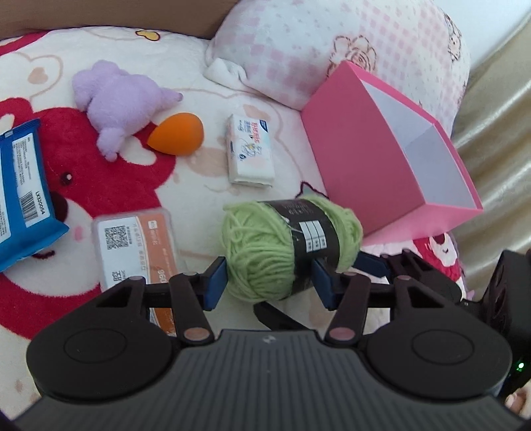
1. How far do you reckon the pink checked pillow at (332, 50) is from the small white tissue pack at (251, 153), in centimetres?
21.3 centimetres
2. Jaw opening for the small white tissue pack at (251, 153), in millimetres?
47 millimetres
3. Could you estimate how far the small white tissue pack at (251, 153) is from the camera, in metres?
0.244 metres
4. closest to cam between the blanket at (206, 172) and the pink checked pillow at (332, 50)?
the blanket
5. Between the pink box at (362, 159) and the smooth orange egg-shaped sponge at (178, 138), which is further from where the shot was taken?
the pink box
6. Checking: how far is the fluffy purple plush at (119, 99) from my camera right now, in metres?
0.174 metres
